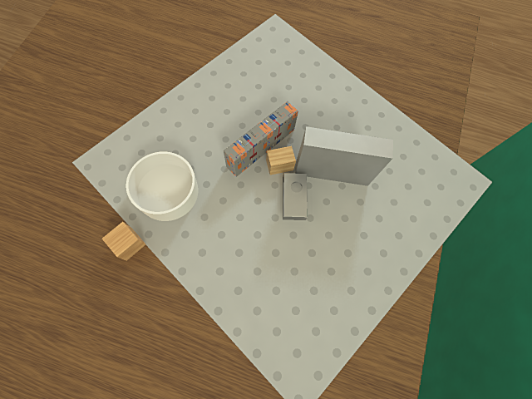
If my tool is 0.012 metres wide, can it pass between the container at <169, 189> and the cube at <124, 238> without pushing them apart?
Yep.
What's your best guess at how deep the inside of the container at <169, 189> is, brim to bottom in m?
0.034
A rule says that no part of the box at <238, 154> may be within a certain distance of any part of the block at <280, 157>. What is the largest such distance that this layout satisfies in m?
0.009
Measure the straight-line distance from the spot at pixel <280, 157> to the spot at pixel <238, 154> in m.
0.064
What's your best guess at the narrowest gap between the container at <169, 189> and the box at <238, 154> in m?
0.049
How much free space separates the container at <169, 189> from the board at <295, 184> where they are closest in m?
0.125
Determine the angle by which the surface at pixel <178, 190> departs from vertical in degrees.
90
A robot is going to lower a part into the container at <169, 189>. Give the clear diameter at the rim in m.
0.086
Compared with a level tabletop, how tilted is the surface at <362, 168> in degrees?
90
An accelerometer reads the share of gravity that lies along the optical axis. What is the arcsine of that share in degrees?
70
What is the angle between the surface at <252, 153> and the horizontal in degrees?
89
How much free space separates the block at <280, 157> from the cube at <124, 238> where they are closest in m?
0.205
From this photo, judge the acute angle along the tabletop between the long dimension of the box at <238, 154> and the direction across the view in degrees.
43
